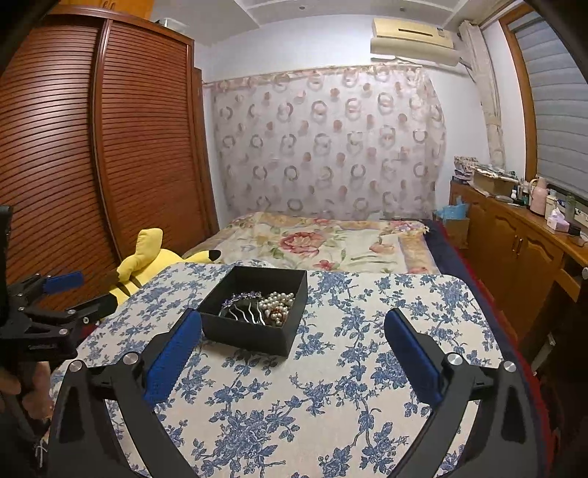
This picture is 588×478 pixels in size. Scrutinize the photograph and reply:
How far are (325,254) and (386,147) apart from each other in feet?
4.567

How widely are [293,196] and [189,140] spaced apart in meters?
1.242

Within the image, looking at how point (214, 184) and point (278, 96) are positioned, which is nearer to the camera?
point (278, 96)

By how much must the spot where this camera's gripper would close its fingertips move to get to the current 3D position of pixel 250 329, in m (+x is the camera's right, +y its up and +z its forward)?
(-0.053, -0.061, 0.129)

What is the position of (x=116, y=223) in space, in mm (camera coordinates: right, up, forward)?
(-761, 109, 756)

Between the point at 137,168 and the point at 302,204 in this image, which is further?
the point at 302,204

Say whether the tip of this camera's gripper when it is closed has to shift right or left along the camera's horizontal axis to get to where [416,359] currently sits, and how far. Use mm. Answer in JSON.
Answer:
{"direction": "right", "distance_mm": 47}

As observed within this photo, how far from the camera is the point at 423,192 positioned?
187.5 centimetres

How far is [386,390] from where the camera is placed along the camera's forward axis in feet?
0.668

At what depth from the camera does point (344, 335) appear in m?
0.292

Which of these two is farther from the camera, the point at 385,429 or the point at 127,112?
the point at 127,112

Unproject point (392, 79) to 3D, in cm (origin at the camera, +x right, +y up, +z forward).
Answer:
(92.3, 155.8, 151.5)

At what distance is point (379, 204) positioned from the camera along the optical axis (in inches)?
81.58

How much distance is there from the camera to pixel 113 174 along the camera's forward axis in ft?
2.309

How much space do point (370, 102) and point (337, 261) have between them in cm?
162.0

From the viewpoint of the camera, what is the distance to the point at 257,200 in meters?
2.346

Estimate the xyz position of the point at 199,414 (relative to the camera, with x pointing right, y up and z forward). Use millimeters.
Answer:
(-106, -189, 189)

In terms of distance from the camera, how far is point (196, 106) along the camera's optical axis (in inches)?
46.61

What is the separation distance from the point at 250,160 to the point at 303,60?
3.932ft

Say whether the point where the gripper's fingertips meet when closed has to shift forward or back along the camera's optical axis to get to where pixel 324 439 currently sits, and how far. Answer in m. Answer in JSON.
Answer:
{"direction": "forward", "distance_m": 0.033}

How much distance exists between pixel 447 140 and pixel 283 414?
2.408 meters

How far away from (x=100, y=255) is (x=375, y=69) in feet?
8.064

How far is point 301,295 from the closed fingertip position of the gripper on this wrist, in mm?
200

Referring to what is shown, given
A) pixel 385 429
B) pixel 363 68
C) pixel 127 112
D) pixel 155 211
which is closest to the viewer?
pixel 385 429

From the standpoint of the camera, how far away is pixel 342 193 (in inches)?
83.53

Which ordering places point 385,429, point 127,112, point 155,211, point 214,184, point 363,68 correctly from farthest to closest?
1. point 214,184
2. point 363,68
3. point 155,211
4. point 127,112
5. point 385,429

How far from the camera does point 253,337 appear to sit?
26.5cm
